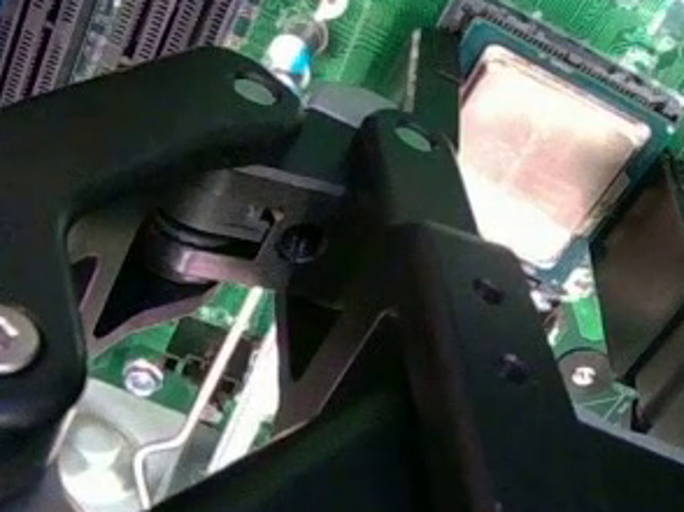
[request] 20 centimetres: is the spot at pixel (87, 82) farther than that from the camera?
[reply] No.
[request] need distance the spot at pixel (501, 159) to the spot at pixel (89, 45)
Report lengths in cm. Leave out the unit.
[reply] 6.9
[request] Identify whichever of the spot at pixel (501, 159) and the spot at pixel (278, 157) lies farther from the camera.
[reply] spot at pixel (501, 159)
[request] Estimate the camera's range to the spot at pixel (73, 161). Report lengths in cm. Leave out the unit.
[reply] 9.0
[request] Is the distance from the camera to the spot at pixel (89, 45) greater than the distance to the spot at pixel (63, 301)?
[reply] Yes.
